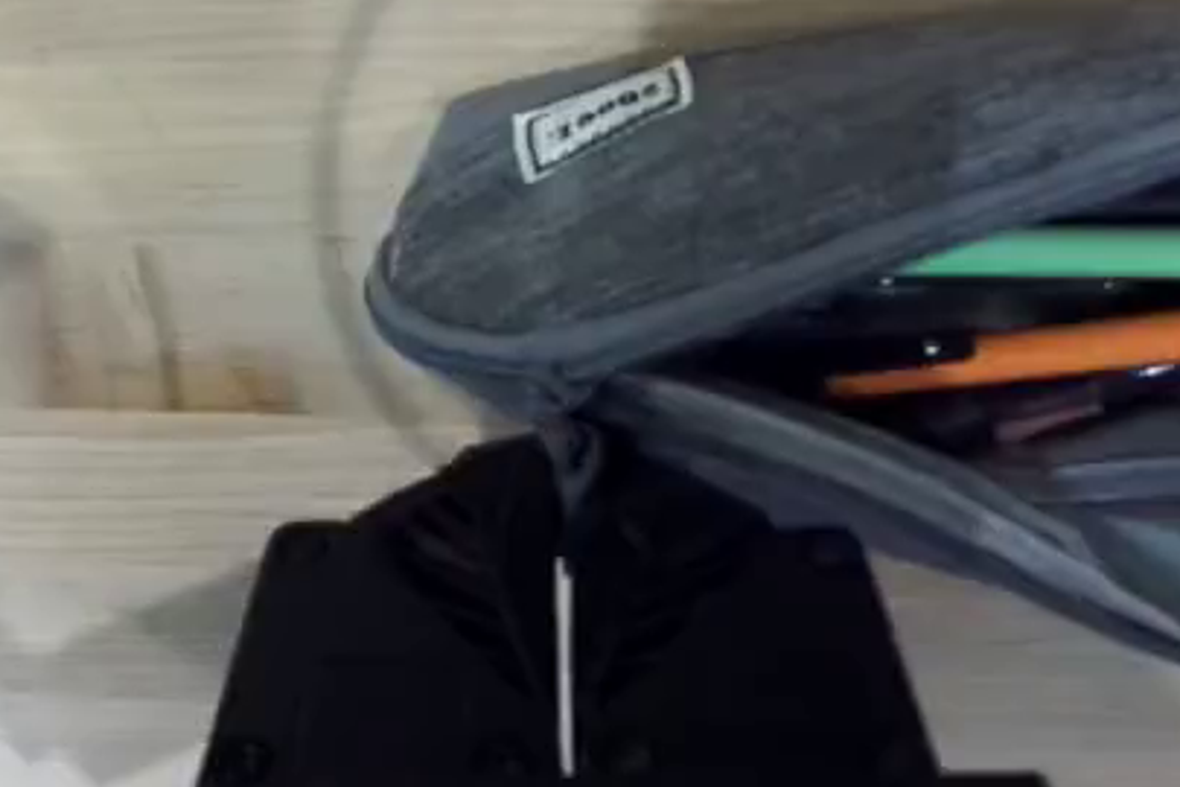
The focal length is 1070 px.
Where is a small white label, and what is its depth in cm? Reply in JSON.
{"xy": [587, 118], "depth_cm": 22.2}
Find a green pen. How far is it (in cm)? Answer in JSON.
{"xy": [1137, 255], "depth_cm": 21.6}
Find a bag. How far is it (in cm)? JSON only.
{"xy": [657, 199], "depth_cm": 21.2}
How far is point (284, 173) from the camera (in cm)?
26.6
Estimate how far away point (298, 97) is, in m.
0.261
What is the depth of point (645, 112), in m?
0.219
